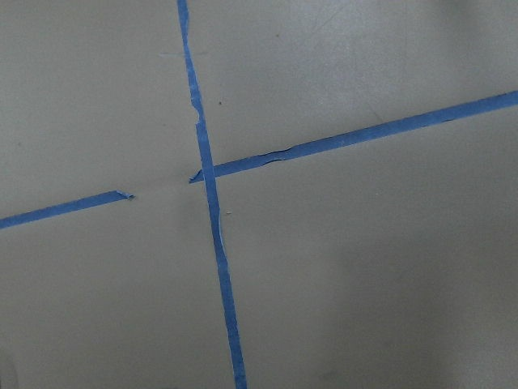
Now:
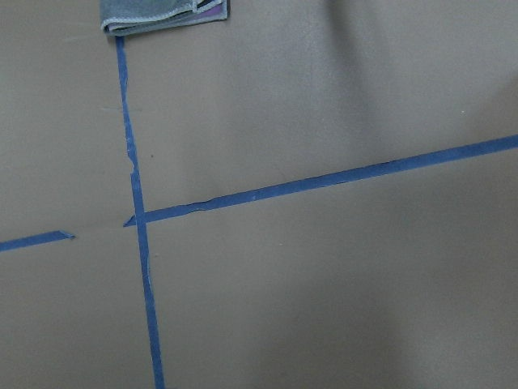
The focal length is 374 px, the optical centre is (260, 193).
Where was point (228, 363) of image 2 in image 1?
[318, 332]
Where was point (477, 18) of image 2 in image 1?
out of view
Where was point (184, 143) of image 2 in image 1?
[257, 86]
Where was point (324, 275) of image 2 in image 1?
[433, 227]
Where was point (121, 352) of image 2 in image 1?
[191, 323]
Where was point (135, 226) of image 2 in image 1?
[203, 182]
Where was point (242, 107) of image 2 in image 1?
[325, 42]
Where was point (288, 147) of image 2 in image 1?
[382, 83]
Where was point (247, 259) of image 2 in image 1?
[337, 213]
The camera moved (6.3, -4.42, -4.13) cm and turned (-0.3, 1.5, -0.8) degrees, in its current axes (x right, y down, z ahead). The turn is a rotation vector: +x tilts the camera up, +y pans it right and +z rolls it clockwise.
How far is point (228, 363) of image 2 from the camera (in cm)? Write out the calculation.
In image 1: (318, 332)
Lens distortion: small
Corrected for the turn = (318, 332) rotated by (0.3, -1.5, 0.8) degrees = (306, 330)
Parallax in x = 306 - 228 = 78 px
Pixels from centre = 306 - 260 = 46 px
Depth = (focal length × move right - pixels from centre × move ahead) / parallax = (374 × 6.3 - 46 × (-4.13)) / 78 = (2356.2 - (-189.98)) / 78 = 2546.18 / 78 = 32.6 cm
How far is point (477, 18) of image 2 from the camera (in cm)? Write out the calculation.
In image 1: out of view, so can't triangulate
Depth ≈ 30.8 cm
